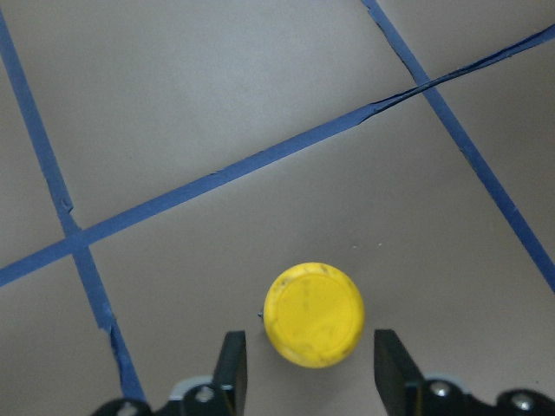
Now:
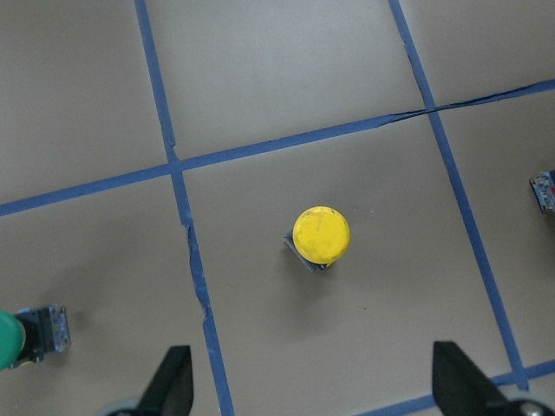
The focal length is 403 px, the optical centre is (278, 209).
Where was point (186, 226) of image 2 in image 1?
[106, 329]
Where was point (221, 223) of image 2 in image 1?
[160, 311]
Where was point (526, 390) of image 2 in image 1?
out of view
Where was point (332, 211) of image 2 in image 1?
[323, 269]
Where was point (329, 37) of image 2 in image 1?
[266, 20]
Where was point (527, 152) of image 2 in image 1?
out of view
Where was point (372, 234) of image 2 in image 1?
[389, 278]
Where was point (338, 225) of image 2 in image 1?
[340, 291]
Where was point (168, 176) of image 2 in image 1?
[69, 257]
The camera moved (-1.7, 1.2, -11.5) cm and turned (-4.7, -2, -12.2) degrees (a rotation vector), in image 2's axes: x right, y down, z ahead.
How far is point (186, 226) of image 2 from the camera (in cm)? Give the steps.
Same point in image 1: (106, 329)
Lens distortion: small
With the camera's turn undone = (106, 329) rotated by (4.7, 2, 12.2) degrees = (108, 257)
Shift in x = 108 − 186 = -78 px
Pixels from centre = 108 − 278 = -170 px
Depth = (focal length × move right − pixels from centre × move ahead) ÷ shift = (403 × (-1.7) − (-170) × (-11.5)) ÷ (-78) = (-685.1 − 1955) ÷ (-78) = -2640.1 ÷ (-78) = 33.8 cm
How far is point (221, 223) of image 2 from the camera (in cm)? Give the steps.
Same point in image 1: (160, 311)
Lens distortion: small
With the camera's turn undone = (160, 311) rotated by (4.7, 2, 12.2) degrees = (162, 251)
Shift in x = 162 − 221 = -59 px
Pixels from centre = 162 − 278 = -116 px
Depth = (focal length × move right − pixels from centre × move ahead) ÷ shift = (403 × (-1.7) − (-116) × (-11.5)) ÷ (-59) = (-685.1 − 1334) ÷ (-59) = -2019.1 ÷ (-59) = 34.2 cm
